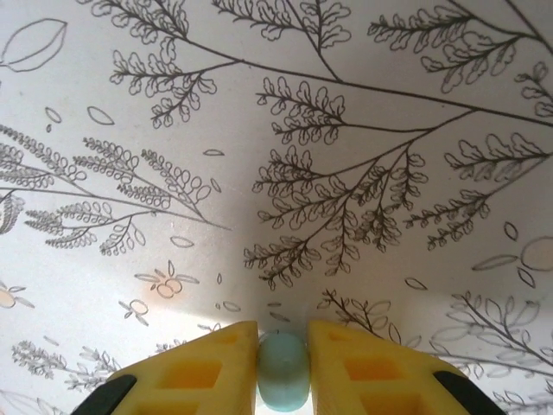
How far away from the viewer does the spot at pixel (148,223) sit, in m?

0.091 m.

The spot at pixel (153,57) — depth, in m?

0.073 m.

How much distance lies between the spot at pixel (473,181) and the tiny glossy teal earbud seen at (284,379), point to point, in m?

0.063 m.

Measure how far the floral tabletop seen at (260,130) and the spot at pixel (152,375) are from each other. In m, please.

0.054 m.

the depth at the spot at pixel (391,67), in m?

0.065 m.

The spot at pixel (269,133) to the spot at pixel (391,67), how far, in m?

0.028 m.

What depth does the camera see the floral tabletop seen at (260,130) at, in m?

0.075 m.

Can you measure the spot at pixel (153,57) to the spot at pixel (148,223), in m?

0.042 m.

